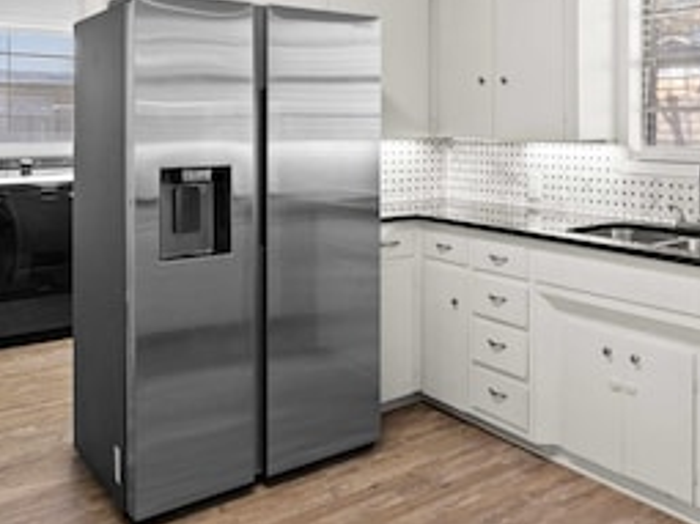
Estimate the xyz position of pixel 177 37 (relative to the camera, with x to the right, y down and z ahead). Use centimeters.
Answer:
(-60, -79, 279)

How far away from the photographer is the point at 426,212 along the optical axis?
4252 mm

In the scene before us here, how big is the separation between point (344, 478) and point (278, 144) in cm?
137

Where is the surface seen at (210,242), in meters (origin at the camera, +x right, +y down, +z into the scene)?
(-0.52, -0.08, 3.03)

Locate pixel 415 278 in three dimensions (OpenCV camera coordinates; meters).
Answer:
(0.34, 0.08, 3.99)

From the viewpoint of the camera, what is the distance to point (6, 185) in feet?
17.0

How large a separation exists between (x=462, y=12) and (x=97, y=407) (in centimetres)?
260

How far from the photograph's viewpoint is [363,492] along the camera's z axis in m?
3.15

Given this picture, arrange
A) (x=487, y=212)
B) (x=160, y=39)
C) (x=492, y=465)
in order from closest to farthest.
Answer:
(x=160, y=39) < (x=492, y=465) < (x=487, y=212)

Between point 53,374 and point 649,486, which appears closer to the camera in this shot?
point 649,486

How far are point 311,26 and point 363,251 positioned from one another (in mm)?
954

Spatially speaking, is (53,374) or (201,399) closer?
(201,399)

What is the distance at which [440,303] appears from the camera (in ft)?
12.8

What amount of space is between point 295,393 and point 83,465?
38.7 inches

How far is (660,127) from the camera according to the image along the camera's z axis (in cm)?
350

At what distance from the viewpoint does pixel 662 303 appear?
2767 millimetres

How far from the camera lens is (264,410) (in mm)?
3194

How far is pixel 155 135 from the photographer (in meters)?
2.79

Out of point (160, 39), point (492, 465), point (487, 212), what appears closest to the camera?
point (160, 39)

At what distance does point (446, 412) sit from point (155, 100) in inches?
83.6

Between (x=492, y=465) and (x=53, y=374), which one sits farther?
(x=53, y=374)

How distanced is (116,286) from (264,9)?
118 centimetres

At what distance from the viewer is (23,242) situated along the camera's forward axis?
5.31m
